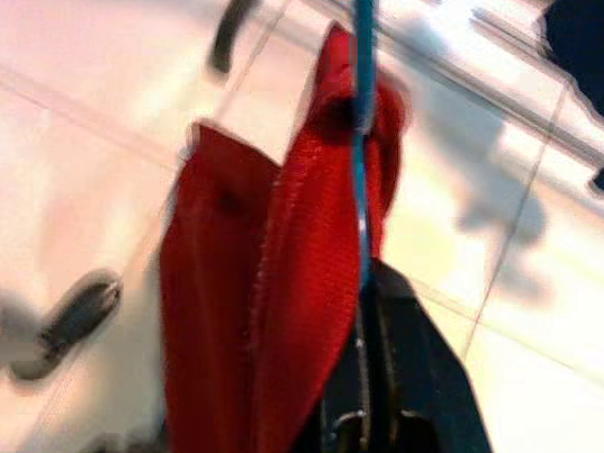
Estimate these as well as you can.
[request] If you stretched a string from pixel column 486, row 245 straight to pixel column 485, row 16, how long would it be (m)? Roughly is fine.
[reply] 0.43
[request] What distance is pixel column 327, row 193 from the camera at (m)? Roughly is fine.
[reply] 0.09
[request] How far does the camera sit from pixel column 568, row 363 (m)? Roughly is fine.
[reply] 0.77
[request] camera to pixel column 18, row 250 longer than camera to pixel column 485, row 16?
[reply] no
